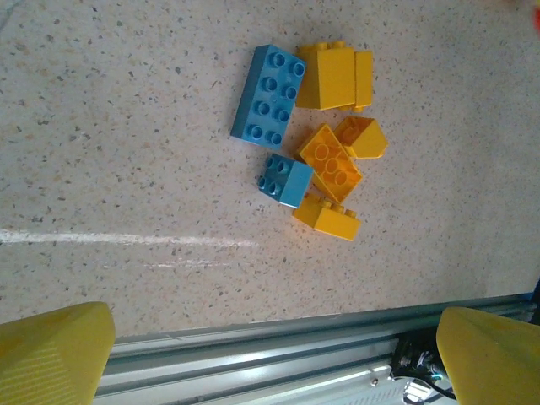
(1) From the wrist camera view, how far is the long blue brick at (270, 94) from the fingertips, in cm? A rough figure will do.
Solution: 17 cm
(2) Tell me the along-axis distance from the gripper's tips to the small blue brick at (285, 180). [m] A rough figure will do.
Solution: 0.15 m
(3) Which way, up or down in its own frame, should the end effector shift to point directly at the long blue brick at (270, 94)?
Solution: up
